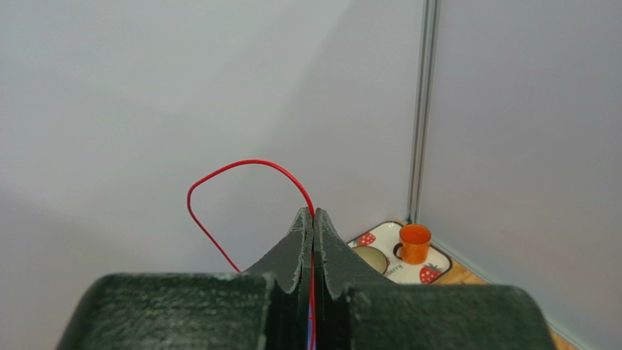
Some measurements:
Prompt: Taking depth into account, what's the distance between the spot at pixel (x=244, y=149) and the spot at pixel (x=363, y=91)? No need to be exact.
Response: approximately 13 inches

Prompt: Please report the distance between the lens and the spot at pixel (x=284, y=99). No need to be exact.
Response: approximately 27 inches

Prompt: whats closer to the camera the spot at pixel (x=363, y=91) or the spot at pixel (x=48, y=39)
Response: the spot at pixel (x=48, y=39)

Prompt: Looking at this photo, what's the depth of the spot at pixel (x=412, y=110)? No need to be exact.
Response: approximately 36 inches

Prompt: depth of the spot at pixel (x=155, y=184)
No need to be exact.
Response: approximately 25 inches

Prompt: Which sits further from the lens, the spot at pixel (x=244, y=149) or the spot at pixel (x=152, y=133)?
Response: the spot at pixel (x=244, y=149)

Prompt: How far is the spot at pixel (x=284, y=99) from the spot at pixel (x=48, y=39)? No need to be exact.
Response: approximately 16 inches

